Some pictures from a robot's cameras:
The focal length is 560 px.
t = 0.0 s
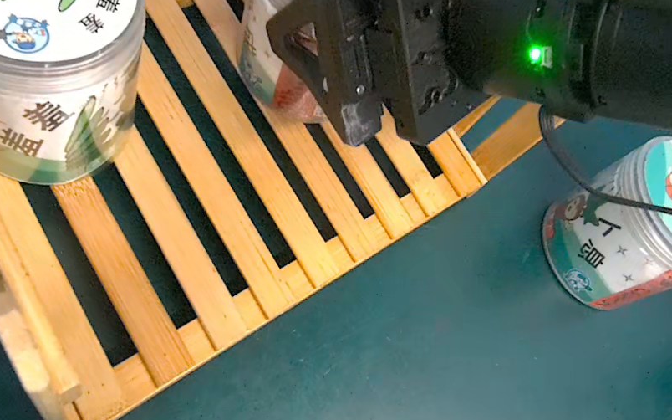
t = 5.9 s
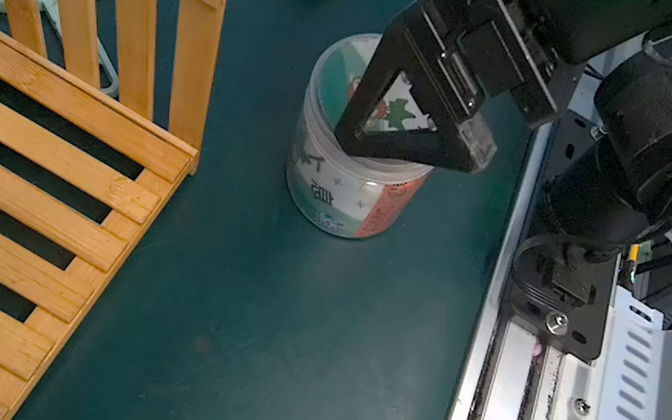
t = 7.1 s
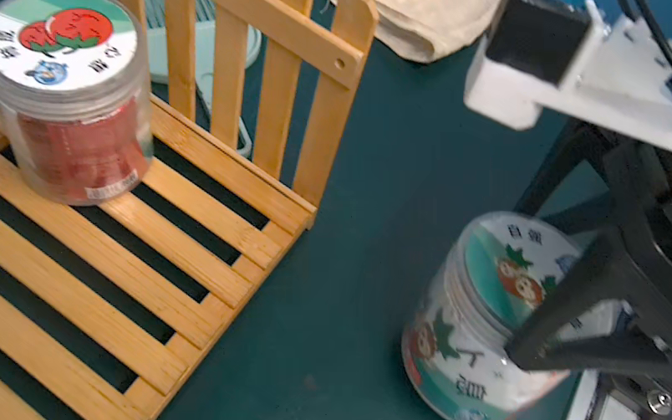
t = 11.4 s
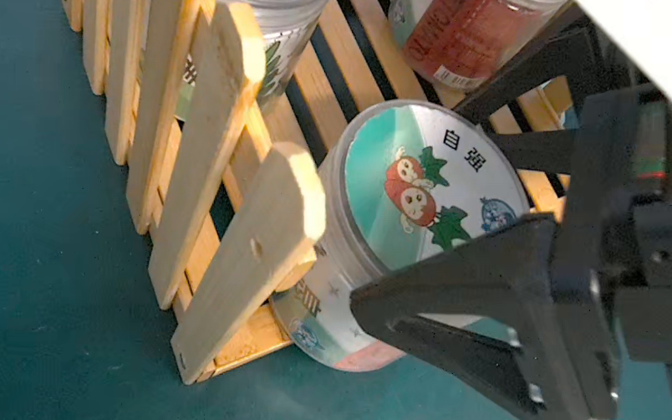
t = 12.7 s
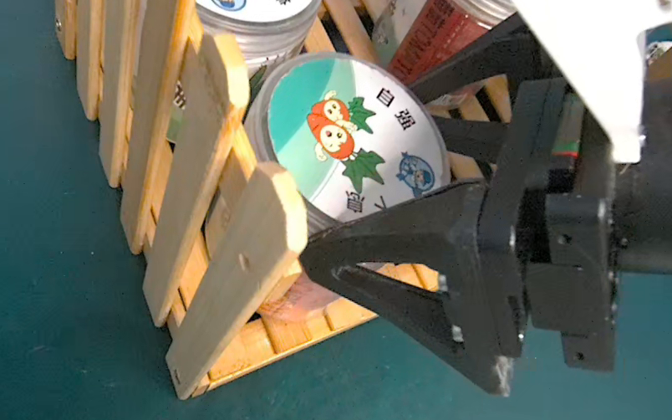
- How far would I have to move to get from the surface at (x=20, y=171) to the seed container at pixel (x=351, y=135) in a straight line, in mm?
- Roughly 167 mm.
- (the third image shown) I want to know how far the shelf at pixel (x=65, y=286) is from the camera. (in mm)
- Roughly 308 mm.
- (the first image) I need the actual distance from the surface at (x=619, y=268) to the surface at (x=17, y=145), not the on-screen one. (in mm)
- roughly 332 mm
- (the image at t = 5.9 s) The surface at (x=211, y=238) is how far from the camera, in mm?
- 325 mm from the camera.
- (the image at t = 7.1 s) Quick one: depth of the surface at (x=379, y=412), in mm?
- I'd say 328 mm.
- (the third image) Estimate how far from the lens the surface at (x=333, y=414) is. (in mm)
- Maybe 321 mm.
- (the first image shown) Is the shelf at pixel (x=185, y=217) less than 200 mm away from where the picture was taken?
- no
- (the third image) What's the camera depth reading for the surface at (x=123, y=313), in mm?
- The depth is 307 mm.
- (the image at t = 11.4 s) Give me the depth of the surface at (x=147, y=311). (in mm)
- I'd estimate 251 mm.
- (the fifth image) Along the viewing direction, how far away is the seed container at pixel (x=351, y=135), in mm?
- Roughly 212 mm from the viewpoint.
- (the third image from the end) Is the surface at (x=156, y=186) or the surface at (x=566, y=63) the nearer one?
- I'd say the surface at (x=566, y=63).
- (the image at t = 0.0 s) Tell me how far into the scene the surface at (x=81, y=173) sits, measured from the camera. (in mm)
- The depth is 271 mm.
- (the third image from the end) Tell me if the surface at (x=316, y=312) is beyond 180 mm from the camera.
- yes
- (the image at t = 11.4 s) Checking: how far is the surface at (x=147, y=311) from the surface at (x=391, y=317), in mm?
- 127 mm
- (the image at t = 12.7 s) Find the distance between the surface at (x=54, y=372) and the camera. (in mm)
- About 237 mm from the camera.
